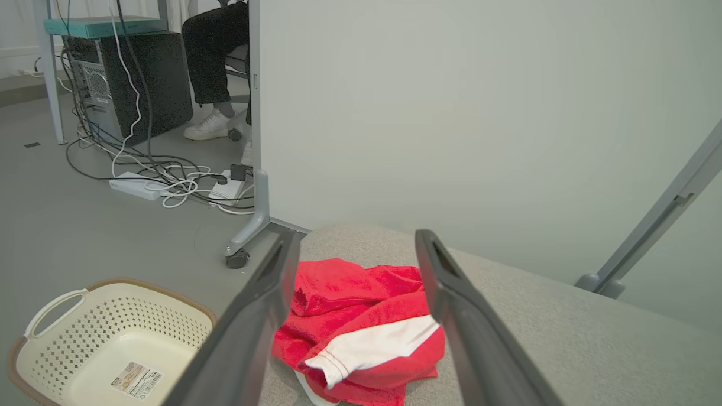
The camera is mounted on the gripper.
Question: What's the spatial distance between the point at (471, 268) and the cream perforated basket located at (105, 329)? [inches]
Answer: 27.2 inches

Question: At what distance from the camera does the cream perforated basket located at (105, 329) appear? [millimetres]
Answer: 555 millimetres

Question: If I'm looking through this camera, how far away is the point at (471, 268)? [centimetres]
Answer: 46.4 centimetres

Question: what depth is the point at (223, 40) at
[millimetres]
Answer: 1291 millimetres

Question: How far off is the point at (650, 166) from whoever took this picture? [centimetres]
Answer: 57.0 centimetres

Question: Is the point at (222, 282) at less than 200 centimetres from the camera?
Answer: Yes

